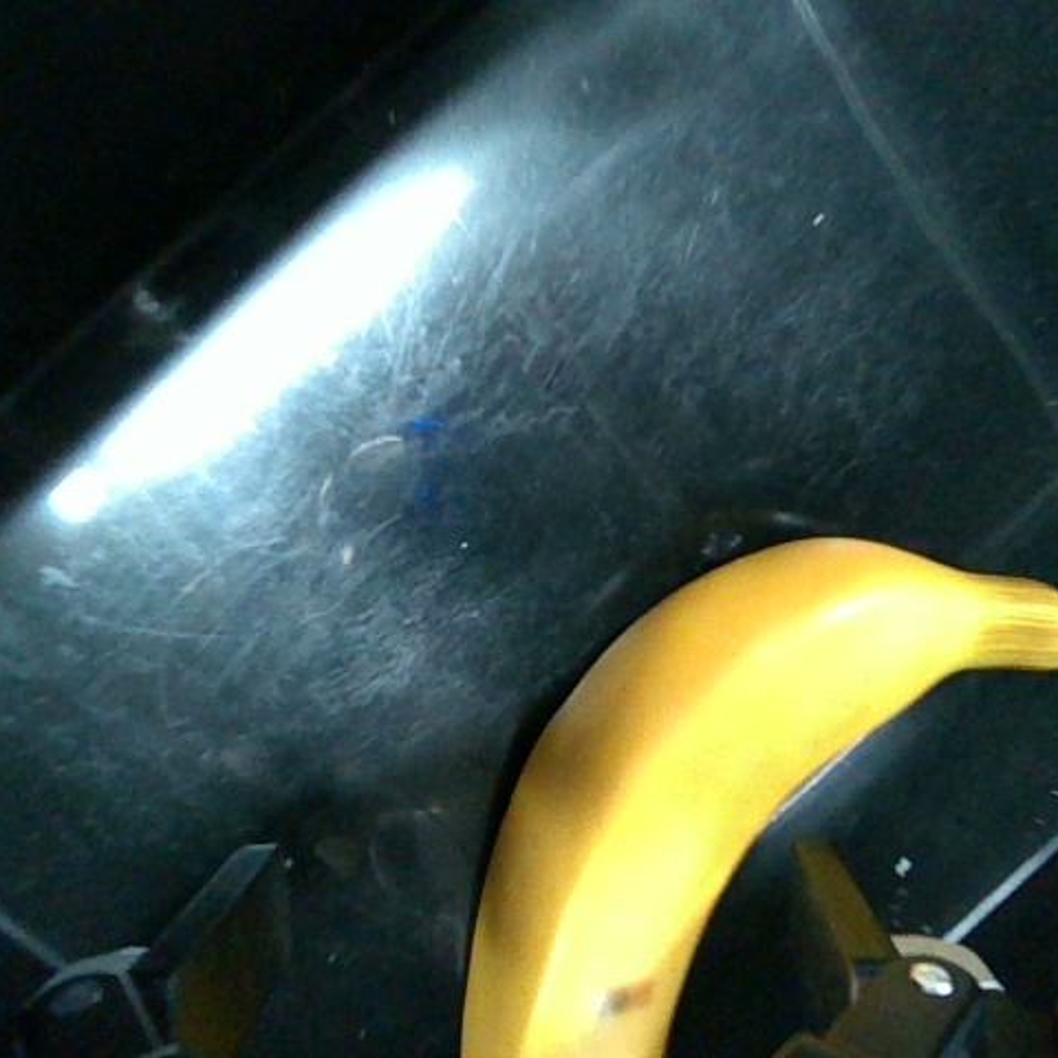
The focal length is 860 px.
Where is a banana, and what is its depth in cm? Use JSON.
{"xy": [735, 739], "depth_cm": 13.9}
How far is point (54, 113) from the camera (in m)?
0.107
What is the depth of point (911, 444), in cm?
17.6
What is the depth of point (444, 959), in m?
0.177
